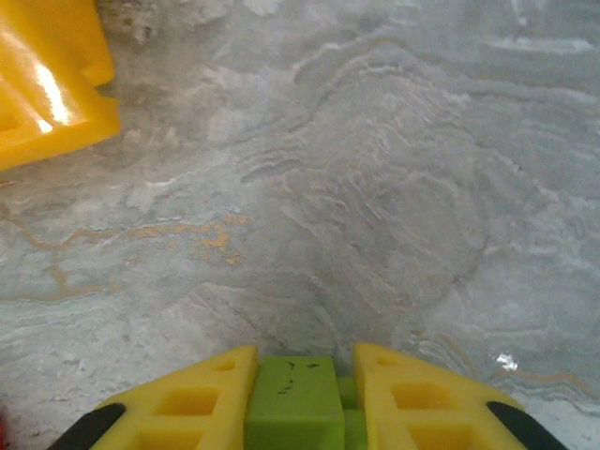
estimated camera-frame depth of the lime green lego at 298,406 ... 74 mm
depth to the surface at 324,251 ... 101 mm
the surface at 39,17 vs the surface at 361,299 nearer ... the surface at 39,17
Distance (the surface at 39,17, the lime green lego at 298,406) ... 86 mm
